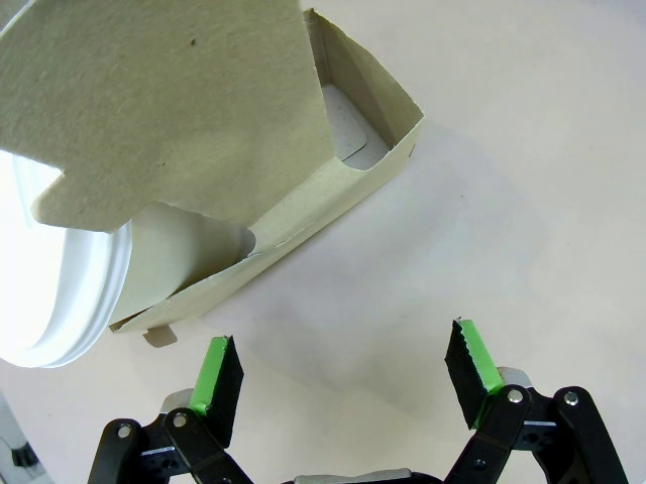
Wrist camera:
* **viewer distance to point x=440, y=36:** 24 cm
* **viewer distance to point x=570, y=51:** 22 cm
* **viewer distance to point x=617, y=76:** 22 cm
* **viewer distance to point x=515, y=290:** 22 cm
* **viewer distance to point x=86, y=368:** 26 cm
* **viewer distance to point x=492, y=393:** 9 cm
